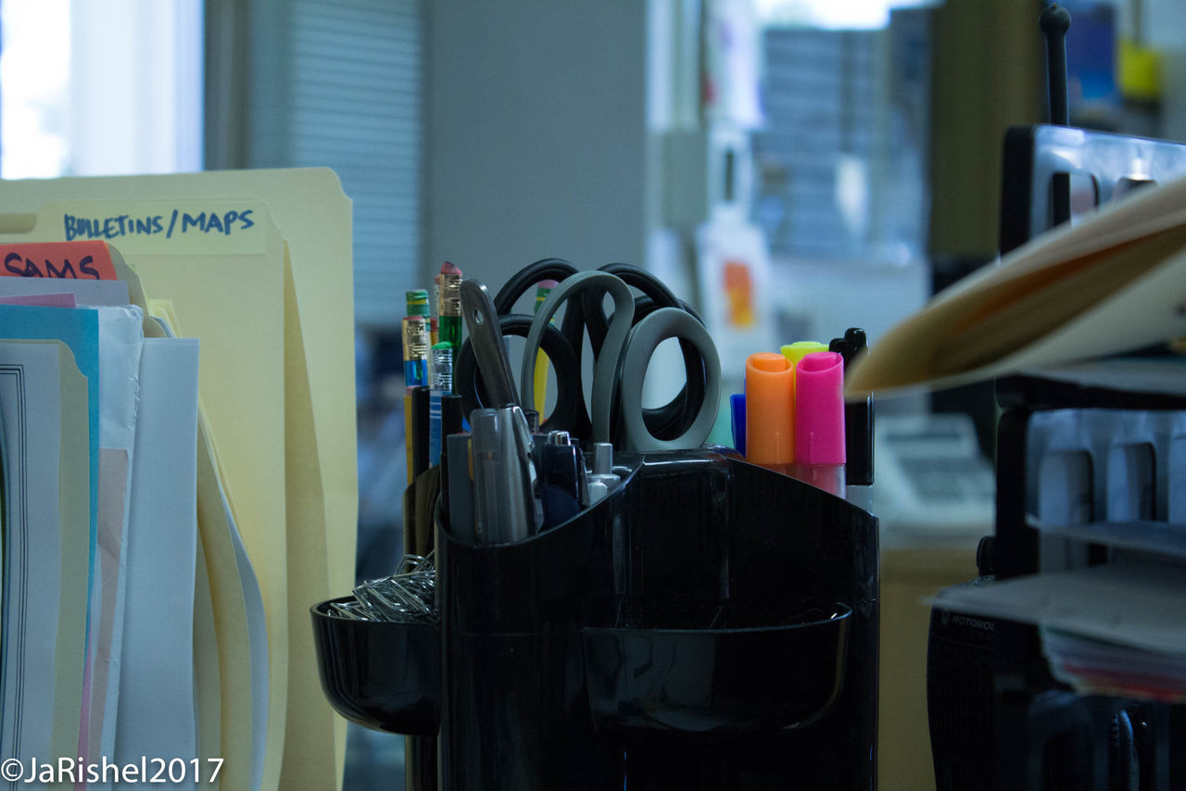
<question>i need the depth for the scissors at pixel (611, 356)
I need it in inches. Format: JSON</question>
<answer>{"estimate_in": 20.6}</answer>
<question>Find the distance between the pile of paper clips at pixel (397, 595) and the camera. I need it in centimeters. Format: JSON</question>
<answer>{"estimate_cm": 51.3}</answer>
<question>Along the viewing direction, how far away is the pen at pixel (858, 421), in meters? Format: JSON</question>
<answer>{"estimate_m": 0.524}</answer>
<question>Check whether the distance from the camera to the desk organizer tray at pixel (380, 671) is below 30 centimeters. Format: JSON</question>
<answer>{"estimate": false}</answer>
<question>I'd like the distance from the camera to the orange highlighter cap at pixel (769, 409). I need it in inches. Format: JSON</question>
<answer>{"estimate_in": 20.5}</answer>
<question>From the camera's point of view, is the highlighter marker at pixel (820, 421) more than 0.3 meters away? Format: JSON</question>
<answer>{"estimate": true}</answer>
